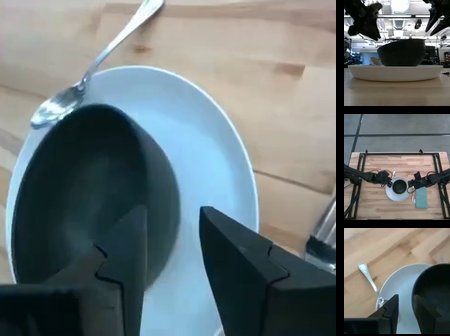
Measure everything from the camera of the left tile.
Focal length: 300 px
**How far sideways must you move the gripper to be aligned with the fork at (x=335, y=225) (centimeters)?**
11.2 centimetres to the right.

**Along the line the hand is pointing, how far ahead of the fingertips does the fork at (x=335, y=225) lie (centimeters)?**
Roughly 7.9 centimetres.

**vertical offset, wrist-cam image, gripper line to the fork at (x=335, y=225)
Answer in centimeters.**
The fork at (x=335, y=225) is 5.1 centimetres down.

